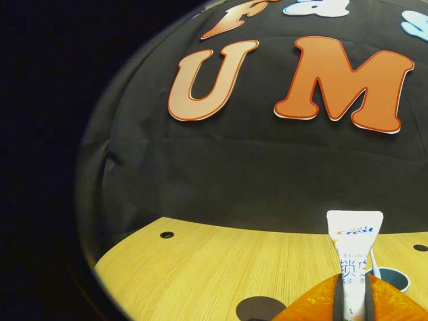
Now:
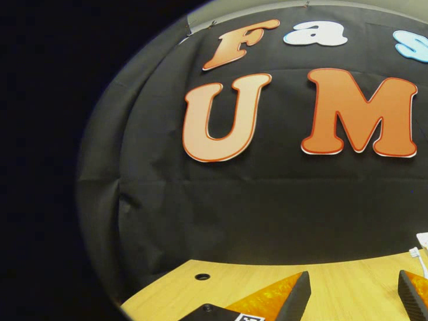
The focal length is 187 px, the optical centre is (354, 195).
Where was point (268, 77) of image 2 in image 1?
[255, 43]
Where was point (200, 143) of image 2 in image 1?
[181, 103]
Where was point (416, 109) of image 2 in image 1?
[408, 85]
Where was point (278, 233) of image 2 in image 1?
[242, 197]
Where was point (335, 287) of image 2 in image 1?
[287, 261]
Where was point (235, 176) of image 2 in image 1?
[208, 136]
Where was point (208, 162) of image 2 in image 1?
[186, 121]
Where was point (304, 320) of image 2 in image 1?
[242, 290]
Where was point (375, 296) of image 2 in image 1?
[322, 277]
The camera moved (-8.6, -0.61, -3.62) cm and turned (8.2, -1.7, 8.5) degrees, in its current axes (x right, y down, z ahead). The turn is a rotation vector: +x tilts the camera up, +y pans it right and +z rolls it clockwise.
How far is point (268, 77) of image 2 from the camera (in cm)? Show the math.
Same point in image 1: (255, 43)
Lens distortion: too large to triangulate
Depth by eye ≈ 43.4 cm
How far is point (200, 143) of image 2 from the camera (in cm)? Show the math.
Same point in image 1: (181, 103)
Lens distortion: too large to triangulate
Depth by eye ≈ 41.0 cm
